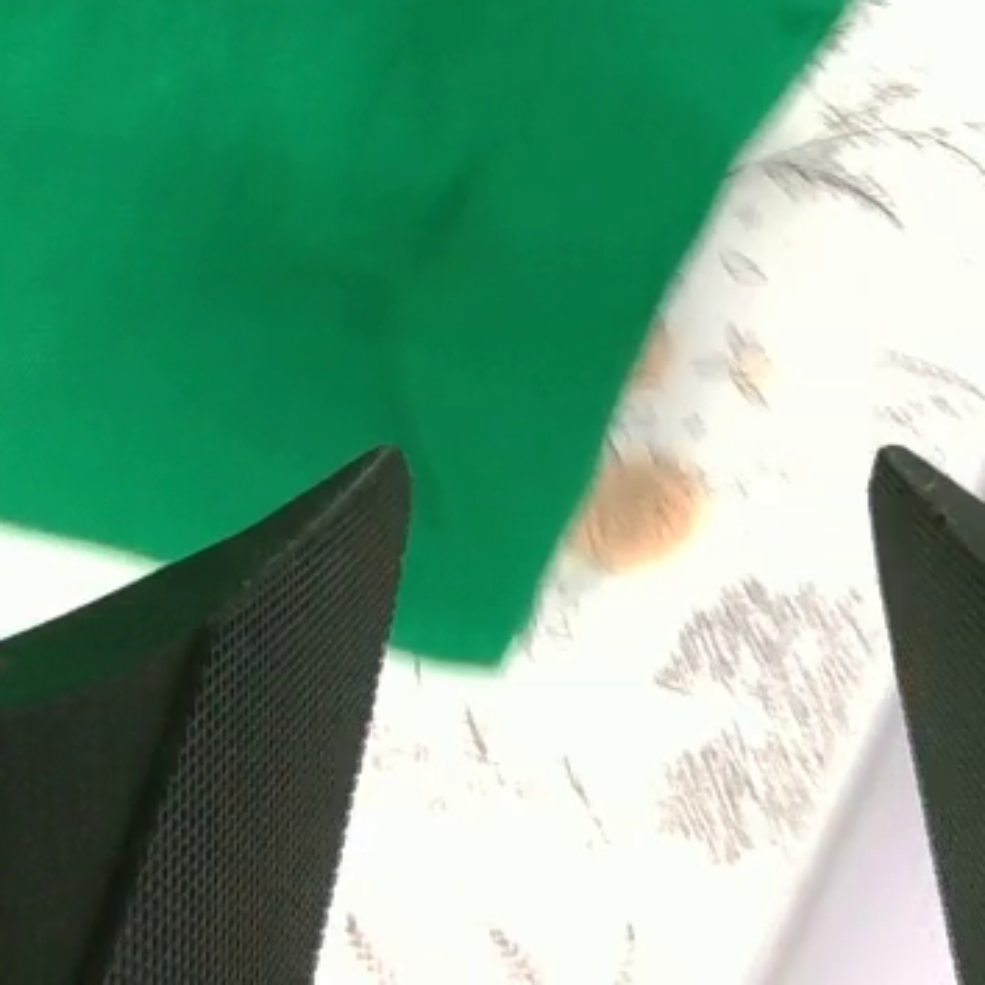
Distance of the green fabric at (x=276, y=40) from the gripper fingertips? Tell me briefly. 3.6 in from the fingertips.
